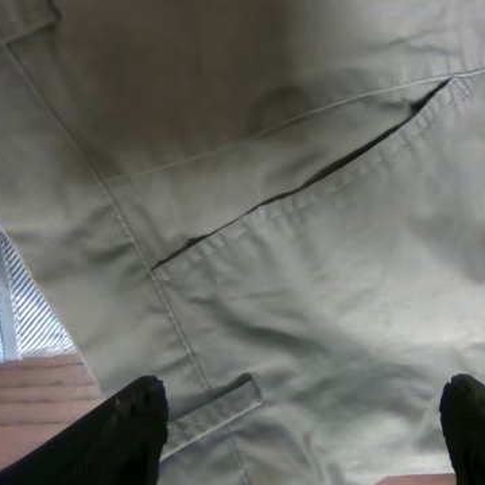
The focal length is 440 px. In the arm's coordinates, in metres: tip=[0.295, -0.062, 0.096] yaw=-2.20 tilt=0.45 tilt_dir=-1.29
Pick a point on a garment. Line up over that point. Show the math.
Garment: at (293, 270)
Spot straight below the gripper: (237, 294)
Offset right in the picture ≈ 0.025 m
Offset up in the picture ≈ 0.010 m
Picture right, in the arm's axes = (cos(yaw), sin(yaw)) = (cos(-2.20), sin(-2.20)) = (-0.589, -0.808)
Picture up, in the arm's axes = (-sin(yaw), cos(yaw)) = (0.808, -0.589)
Move = offset right * picture right + offset up * picture up = 0.025 * (-0.589, -0.808) + 0.010 * (0.808, -0.589) = (-0.007, -0.026) m
Goal = tip + move = (0.295, -0.062) + (-0.007, -0.026) = (0.288, -0.088) m
Length of the move = sqrt((-0.007)^2 + (-0.026)^2) = 0.027 m
Already lined up (within 0.02 m)? 0.027 >= 0.02, so no
